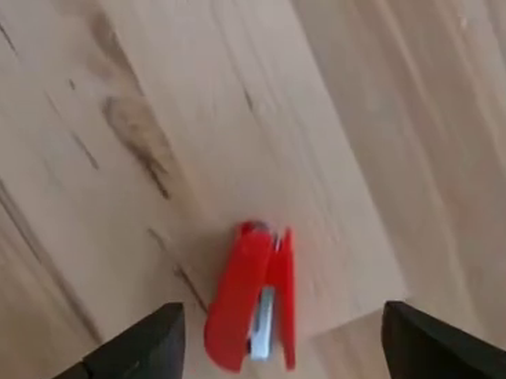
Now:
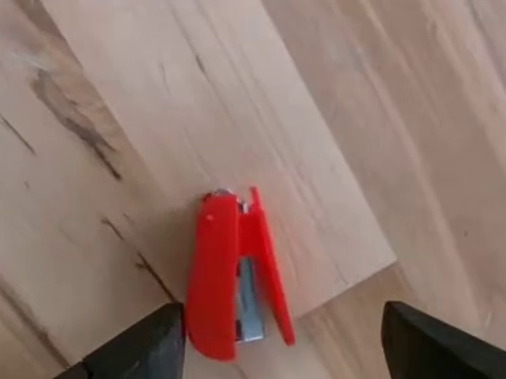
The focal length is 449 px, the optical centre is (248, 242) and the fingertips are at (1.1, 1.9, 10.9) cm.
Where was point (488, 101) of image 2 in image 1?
out of view
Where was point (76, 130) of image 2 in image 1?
[135, 151]
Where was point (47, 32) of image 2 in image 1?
[118, 64]
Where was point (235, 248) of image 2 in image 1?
[262, 275]
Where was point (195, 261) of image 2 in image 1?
[224, 279]
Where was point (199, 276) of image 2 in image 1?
[224, 293]
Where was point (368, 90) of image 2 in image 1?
[402, 140]
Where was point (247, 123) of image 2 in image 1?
[286, 159]
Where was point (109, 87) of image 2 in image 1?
[166, 116]
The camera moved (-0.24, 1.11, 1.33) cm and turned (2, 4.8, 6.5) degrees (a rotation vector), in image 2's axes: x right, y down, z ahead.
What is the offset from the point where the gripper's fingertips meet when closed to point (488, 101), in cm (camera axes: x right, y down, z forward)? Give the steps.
Same point in image 1: out of view, so can't triangulate
Depth ~ 12.0 cm
Right of the camera = (x - centre x) * depth / focal length = (488 - 248) * 12.0 / 449 = 6.4 cm
Down from the camera = (y - centre y) * depth / focal length = (101 - 242) * 12.0 / 449 = -3.8 cm
Offset = (right, down, depth) - fingertips = (6.4, -3.8, 12.0) - (1.1, 1.9, 10.9) = (5.3, -5.7, 1.1) cm
Would the fingertips close on that exact spot? no
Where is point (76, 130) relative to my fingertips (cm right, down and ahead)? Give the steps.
Same point in image 1: (135, 151)
Lens distortion: small
Without the rotation = (135, 151) rotated by (-2, -4.8, -6.5) degrees = (86, 181)
Parallax in y = 181 - 130 = 51 px
Pixels from centre = 181 - 242 = -61 px
Depth = (focal length * move down - pixels from centre * move ahead) / parallax = (449 * 1.11 - (-61) * 1.33) / 51 = (498.39 - (-81.13)) / 51 = 579.52 / 51 = 11.4 cm
Right of the camera = (x - centre x) * depth / focal length = (76 - 248) * 11.4 / 449 = -4.4 cm
Down from the camera = (y - centre y) * depth / focal length = (130 - 242) * 11.4 / 449 = -2.8 cm
Offset = (right, down, depth) - fingertips = (-4.4, -2.8, 11.4) - (1.1, 1.9, 10.9) = (-5.5, -4.7, 0.5) cm
Would the fingertips close on that exact spot? no
